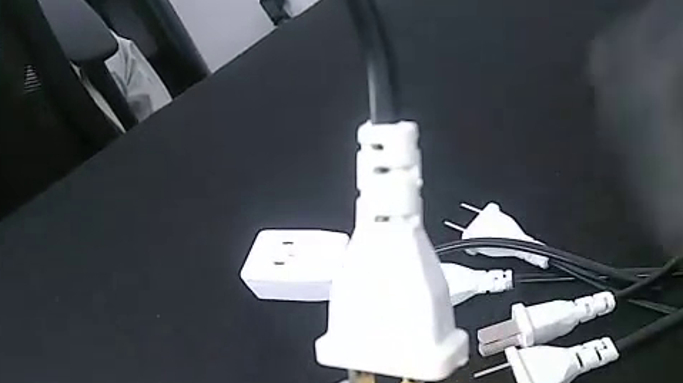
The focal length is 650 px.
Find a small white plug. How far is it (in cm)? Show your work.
Location: (536, 325)
Edge pixels: (478, 335), (615, 305)
Size in the image = √((615 − 478)² + (335 − 305)²) = 140 px
Physical size ≈ 5.2 cm
Depth = focal length × physical size / size in the image = 650 × 5.2 / 140 = 24.1 cm
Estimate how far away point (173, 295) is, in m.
0.326
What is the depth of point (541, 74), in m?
0.346
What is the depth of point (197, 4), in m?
1.226
